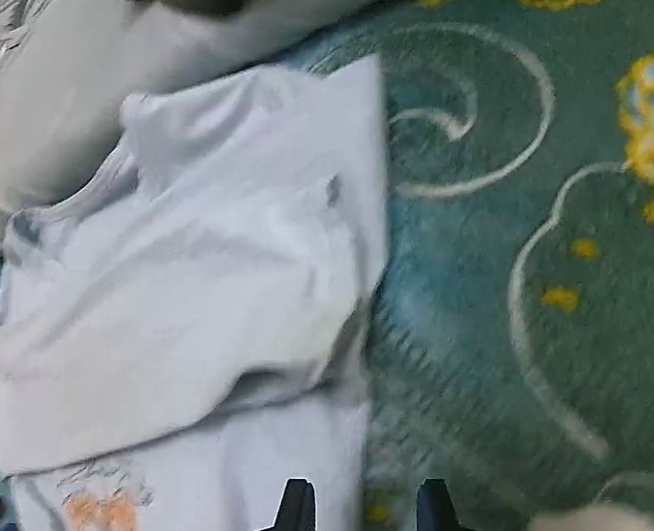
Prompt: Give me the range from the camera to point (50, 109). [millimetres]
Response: 298

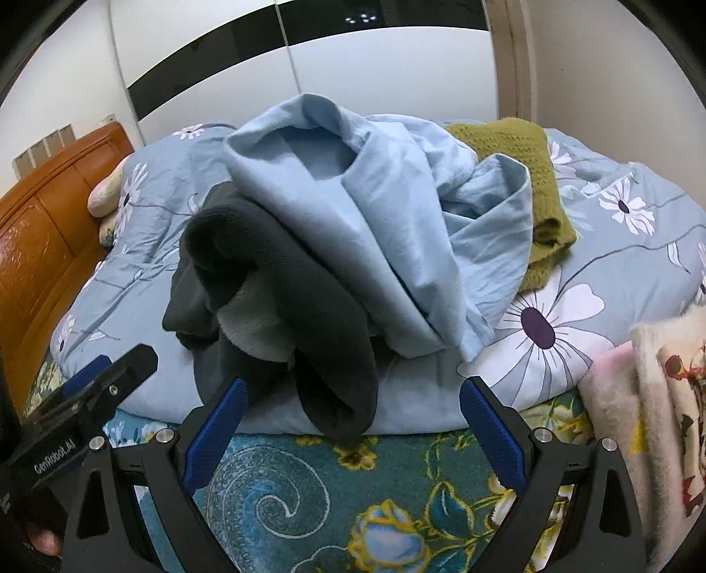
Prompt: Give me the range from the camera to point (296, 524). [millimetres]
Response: 189

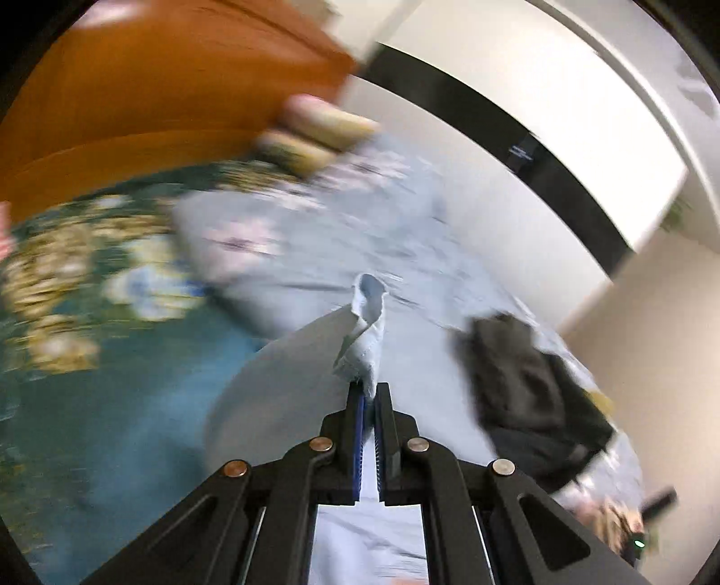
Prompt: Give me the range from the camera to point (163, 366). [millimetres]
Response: 270

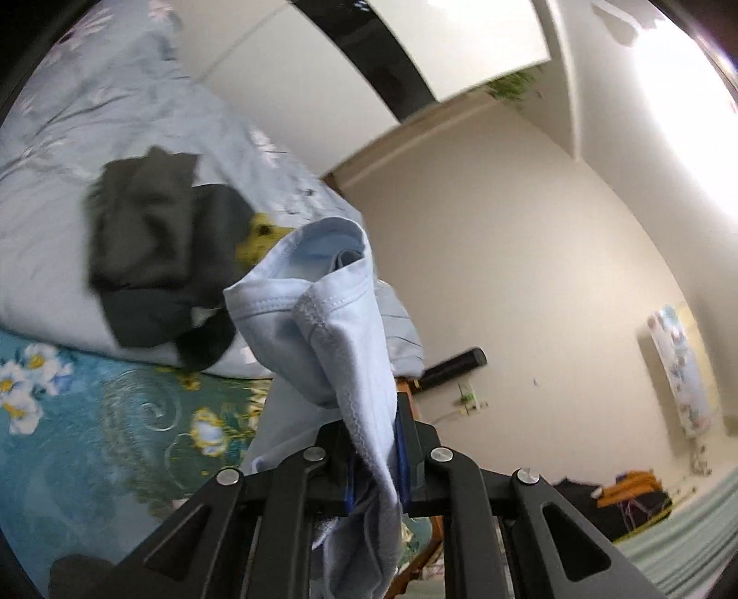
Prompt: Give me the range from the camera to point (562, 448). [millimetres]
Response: 1428

